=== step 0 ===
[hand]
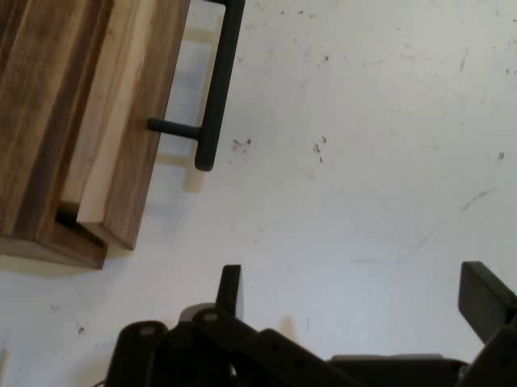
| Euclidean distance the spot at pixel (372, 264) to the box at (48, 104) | 284 mm |
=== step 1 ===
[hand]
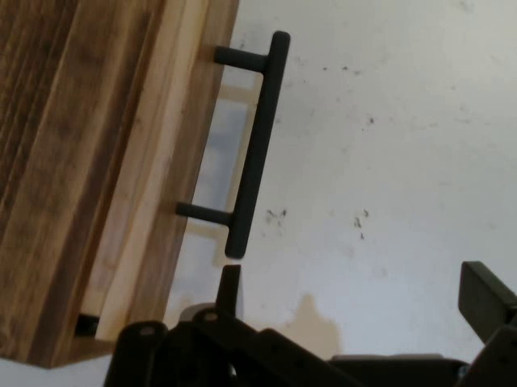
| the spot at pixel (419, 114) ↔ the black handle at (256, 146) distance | 169 mm |
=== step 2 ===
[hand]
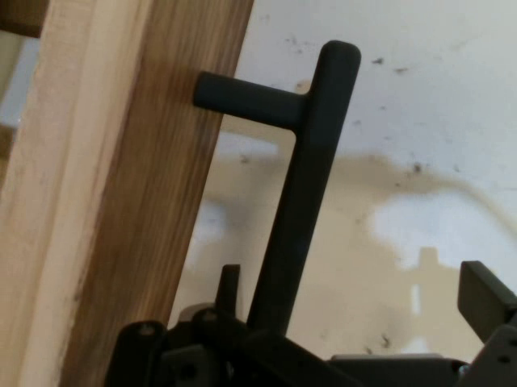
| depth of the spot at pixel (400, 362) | 109 mm |
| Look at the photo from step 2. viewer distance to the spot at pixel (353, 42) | 243 mm |
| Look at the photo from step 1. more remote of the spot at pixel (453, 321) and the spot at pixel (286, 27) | the spot at pixel (286, 27) |
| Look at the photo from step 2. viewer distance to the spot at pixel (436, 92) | 236 mm |
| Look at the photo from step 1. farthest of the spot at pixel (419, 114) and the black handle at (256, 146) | the spot at pixel (419, 114) |
